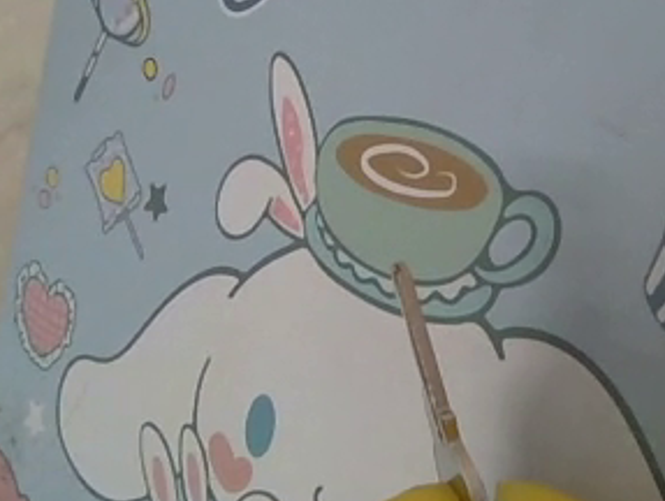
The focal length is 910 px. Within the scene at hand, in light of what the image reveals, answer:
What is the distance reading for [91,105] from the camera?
0.518 feet

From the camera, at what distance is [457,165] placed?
0.10m

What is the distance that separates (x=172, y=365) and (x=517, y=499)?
0.07m

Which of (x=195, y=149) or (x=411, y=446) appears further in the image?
(x=195, y=149)

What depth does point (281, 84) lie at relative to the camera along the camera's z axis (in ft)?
0.41

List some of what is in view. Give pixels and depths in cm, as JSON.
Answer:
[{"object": "key", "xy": [429, 379], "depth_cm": 9.9}]

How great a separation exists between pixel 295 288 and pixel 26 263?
69 millimetres

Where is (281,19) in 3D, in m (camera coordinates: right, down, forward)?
(-0.007, -0.031, 0.124)

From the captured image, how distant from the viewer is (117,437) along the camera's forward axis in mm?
146

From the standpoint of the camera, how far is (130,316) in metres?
0.15

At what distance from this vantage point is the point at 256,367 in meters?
0.12

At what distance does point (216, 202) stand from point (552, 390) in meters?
0.06

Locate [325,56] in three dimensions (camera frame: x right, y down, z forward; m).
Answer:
(-0.001, -0.025, 0.118)

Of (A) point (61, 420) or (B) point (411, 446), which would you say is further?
(A) point (61, 420)

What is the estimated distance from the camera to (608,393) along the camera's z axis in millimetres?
88

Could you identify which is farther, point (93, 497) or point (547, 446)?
point (93, 497)

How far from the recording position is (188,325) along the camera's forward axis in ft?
0.44
